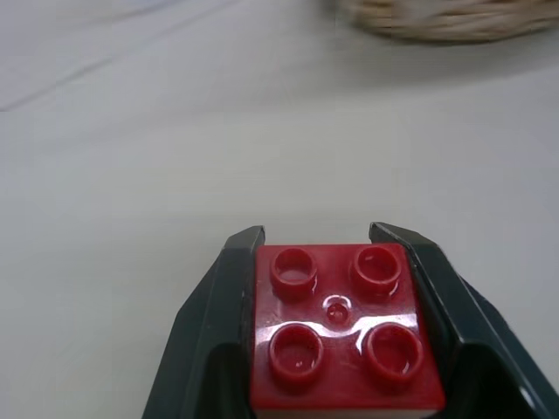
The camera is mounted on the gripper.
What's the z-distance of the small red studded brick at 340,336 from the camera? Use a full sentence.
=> The small red studded brick at 340,336 has a depth from the camera of 6.4 cm.
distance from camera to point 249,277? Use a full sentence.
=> Relative to the camera, point 249,277 sits at a depth of 7.1 cm.
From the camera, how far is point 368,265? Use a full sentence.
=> From the lens, point 368,265 is about 7.2 cm away.
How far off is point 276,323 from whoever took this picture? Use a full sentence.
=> From the viewpoint of this photo, point 276,323 is 6.6 cm away.
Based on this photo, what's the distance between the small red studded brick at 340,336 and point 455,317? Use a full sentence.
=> The small red studded brick at 340,336 and point 455,317 sit about 2.1 cm from each other.
